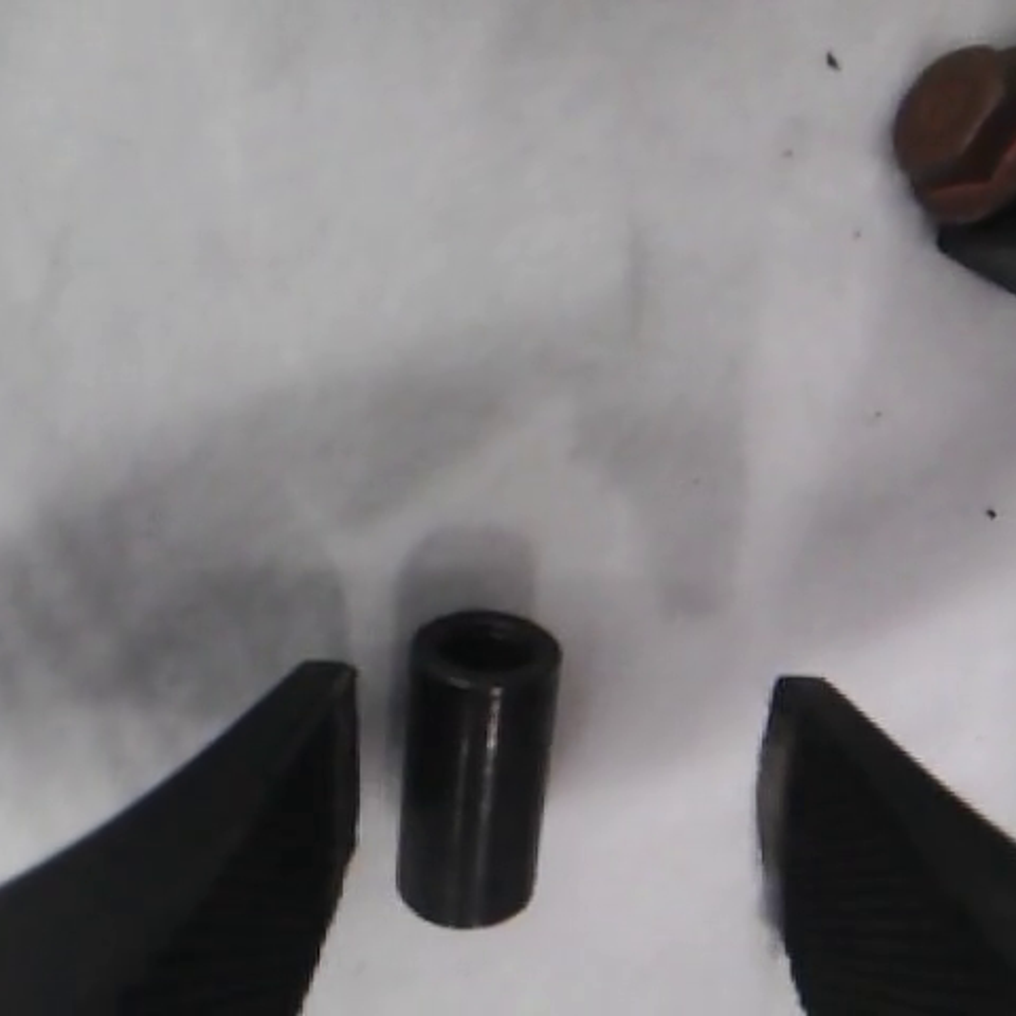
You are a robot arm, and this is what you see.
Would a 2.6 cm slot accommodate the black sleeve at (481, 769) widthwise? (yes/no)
Yes
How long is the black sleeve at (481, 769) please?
3 cm
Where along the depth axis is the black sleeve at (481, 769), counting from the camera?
11 cm
